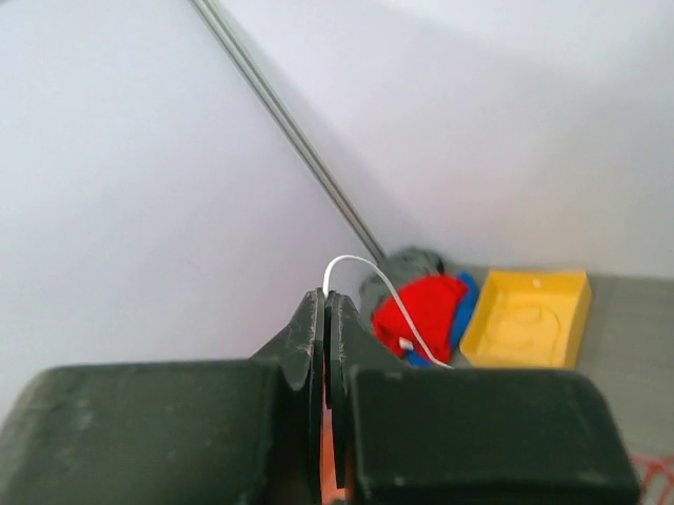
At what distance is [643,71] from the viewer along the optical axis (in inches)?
19.92

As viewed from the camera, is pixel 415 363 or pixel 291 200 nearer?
pixel 415 363

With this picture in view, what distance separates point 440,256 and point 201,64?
0.703m

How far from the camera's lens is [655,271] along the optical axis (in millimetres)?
714

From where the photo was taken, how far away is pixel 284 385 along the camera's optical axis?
0.042m

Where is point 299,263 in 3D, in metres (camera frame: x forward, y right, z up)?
(1.029, -0.097, -0.029)

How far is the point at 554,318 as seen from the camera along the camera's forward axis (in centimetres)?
77.3

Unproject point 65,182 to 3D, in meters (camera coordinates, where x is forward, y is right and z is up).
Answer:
(0.705, -0.471, 0.120)

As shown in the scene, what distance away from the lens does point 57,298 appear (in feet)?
2.315

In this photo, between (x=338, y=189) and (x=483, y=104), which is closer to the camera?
(x=483, y=104)

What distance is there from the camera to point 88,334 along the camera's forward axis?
0.738m

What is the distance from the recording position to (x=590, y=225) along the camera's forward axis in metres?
0.722

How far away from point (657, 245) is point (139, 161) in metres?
0.925

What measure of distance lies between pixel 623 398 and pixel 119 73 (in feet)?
3.300

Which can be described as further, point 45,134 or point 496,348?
point 496,348

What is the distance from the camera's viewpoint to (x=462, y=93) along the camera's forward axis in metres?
0.671

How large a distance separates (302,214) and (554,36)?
0.645m
